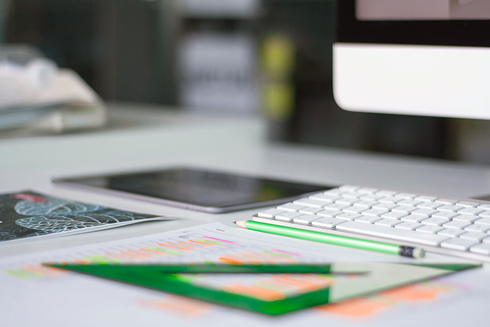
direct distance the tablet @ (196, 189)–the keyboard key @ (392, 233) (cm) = 24.3
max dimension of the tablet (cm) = 24.0
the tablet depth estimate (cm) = 82.8
